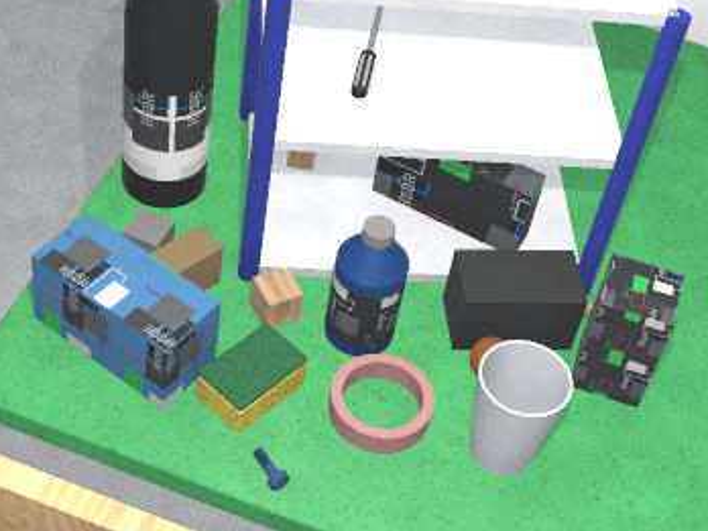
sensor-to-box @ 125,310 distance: 1.3 meters.
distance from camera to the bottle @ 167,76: 1.4 meters.
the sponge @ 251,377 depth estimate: 1.3 meters.
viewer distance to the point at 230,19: 1.7 meters.
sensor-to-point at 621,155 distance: 1.4 meters.
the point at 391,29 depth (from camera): 1.5 meters.
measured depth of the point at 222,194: 1.5 meters.
